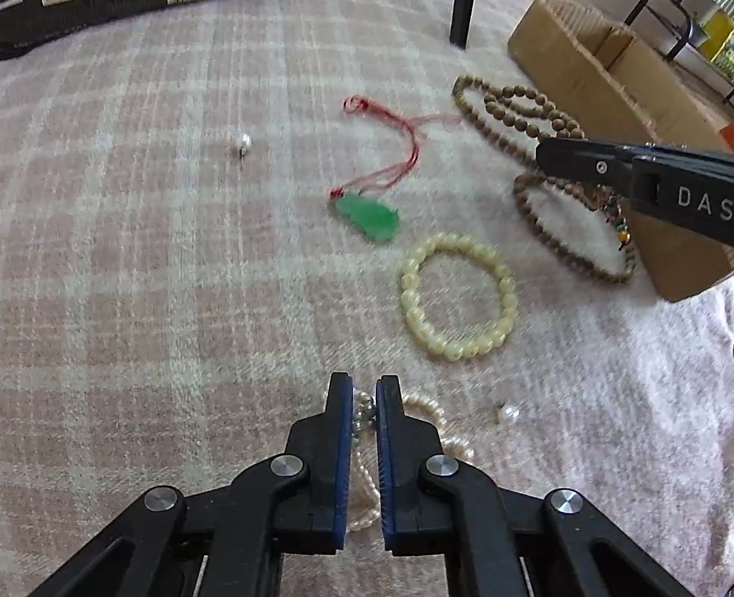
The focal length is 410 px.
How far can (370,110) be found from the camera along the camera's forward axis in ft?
0.698

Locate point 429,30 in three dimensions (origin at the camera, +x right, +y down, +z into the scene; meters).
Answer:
(0.051, -0.214, 0.272)

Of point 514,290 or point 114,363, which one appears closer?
point 114,363

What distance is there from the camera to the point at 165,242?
0.509 ft

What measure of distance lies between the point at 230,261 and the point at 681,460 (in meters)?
0.279

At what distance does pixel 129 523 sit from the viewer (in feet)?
0.188

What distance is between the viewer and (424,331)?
0.543ft

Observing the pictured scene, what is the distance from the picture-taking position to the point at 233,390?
0.465 ft

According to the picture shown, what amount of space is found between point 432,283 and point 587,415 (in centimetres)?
10.5

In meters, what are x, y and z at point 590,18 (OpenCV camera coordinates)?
(0.213, -0.260, 0.270)

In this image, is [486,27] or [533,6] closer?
[533,6]

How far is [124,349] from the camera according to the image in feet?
0.442

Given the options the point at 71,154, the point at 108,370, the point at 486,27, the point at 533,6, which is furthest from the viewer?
the point at 486,27

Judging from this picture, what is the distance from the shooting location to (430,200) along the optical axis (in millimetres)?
197

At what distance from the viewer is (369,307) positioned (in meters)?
0.168

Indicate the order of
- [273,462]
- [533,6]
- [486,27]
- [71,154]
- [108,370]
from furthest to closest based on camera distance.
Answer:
[486,27] → [533,6] → [71,154] → [108,370] → [273,462]

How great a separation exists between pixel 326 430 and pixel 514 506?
0.156 feet

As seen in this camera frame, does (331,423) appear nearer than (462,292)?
Yes

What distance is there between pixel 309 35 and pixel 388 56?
55 mm

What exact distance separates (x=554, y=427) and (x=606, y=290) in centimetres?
9.2

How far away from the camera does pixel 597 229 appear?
0.740ft

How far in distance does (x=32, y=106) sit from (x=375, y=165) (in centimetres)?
21.3

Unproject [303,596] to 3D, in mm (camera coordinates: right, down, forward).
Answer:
(-23, 111, 119)
